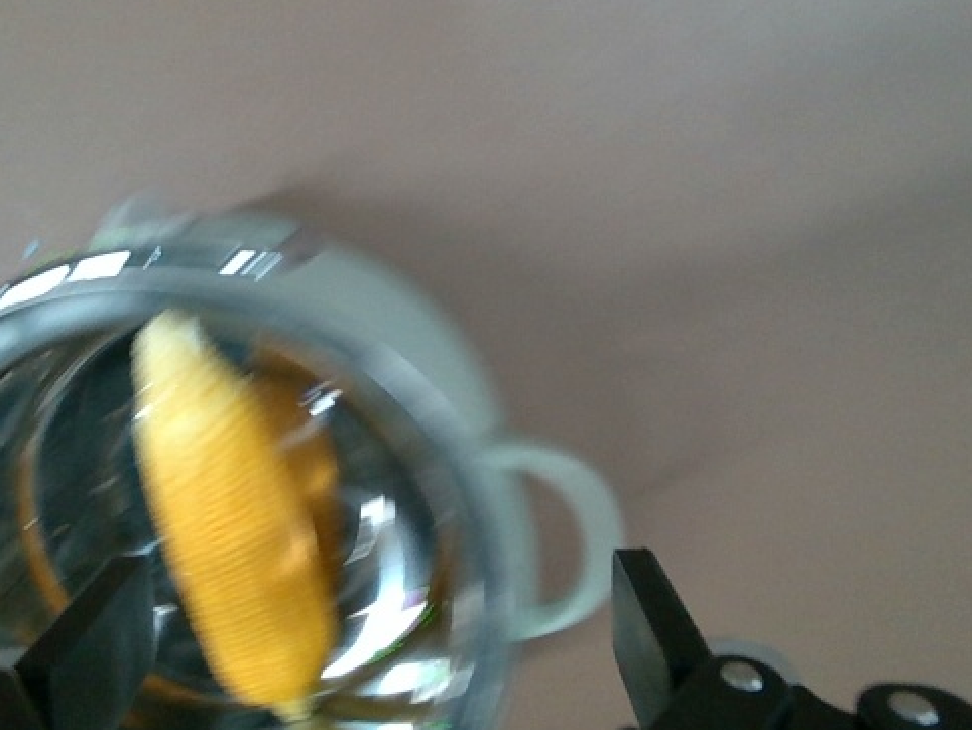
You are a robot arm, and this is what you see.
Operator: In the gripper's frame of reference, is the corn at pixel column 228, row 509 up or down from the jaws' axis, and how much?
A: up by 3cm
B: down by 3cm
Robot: B
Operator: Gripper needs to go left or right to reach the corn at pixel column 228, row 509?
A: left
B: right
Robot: A
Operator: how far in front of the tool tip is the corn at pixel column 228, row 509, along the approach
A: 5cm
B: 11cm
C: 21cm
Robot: B
